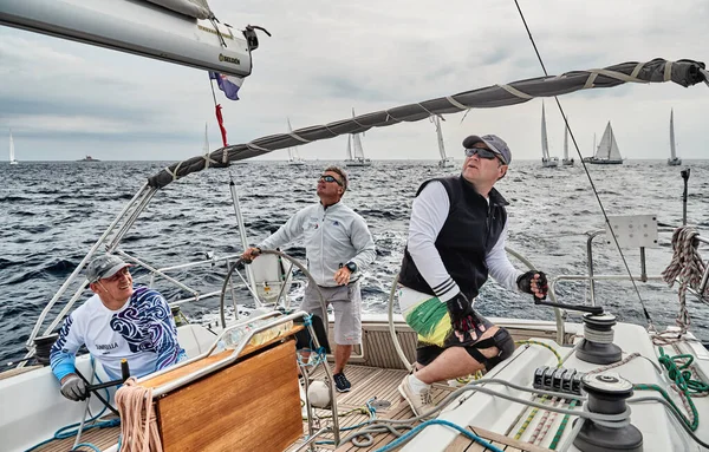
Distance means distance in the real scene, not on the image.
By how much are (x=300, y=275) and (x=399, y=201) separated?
1441 centimetres

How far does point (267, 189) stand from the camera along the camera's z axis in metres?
31.8

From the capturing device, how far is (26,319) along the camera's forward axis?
7703mm

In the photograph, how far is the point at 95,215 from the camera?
1930cm

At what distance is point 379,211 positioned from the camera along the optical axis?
1909cm

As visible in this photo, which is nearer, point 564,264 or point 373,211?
point 564,264

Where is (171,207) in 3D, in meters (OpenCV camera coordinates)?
(-8.02, -0.83, 22.86)

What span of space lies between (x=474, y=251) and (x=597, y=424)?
103cm

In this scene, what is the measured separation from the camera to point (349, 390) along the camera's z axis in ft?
11.3

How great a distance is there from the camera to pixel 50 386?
9.80 feet

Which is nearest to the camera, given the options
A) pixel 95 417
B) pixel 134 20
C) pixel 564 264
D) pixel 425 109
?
pixel 134 20

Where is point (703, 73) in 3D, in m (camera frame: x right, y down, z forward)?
(1.28, -0.56, 1.90)

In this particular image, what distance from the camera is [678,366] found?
249 cm

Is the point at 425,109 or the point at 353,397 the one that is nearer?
the point at 425,109

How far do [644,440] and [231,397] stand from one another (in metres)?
1.26

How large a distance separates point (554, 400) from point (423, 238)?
74 centimetres

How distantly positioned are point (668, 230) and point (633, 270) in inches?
320

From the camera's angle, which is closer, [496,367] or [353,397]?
[496,367]

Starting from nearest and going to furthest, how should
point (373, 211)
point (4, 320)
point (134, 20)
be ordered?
point (134, 20) → point (4, 320) → point (373, 211)

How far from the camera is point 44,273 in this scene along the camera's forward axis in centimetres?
1070

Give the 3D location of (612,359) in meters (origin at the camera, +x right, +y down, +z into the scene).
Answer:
(1.01, 0.52, 2.04)

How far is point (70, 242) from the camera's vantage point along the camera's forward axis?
552 inches

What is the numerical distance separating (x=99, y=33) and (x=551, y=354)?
2158 millimetres
